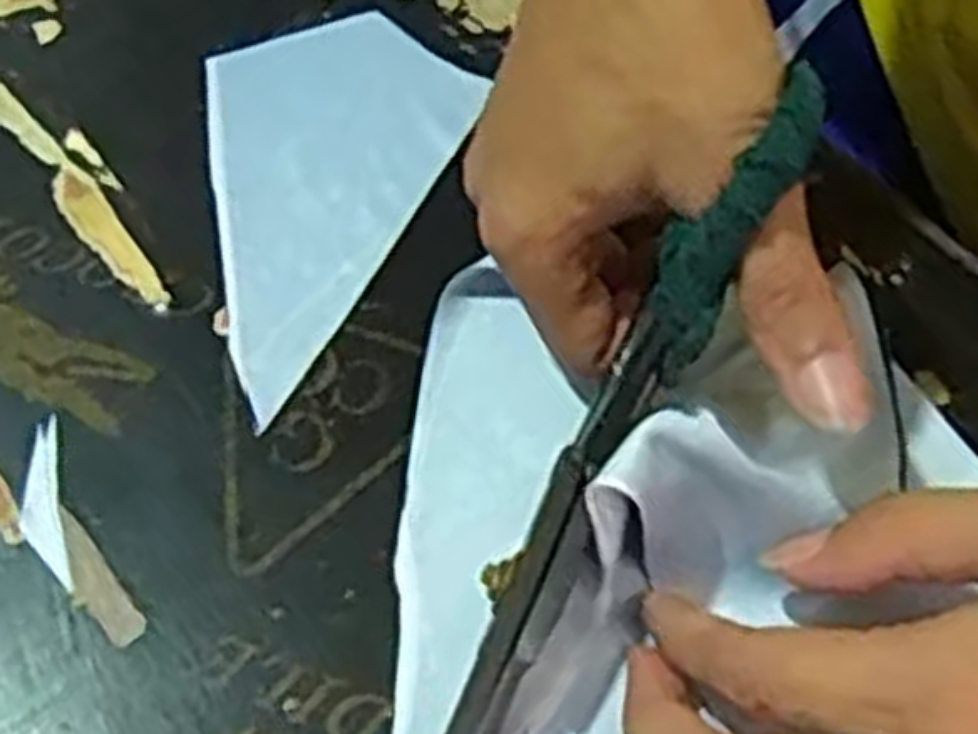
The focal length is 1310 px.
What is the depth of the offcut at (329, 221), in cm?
43.8
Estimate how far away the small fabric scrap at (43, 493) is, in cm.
36.6
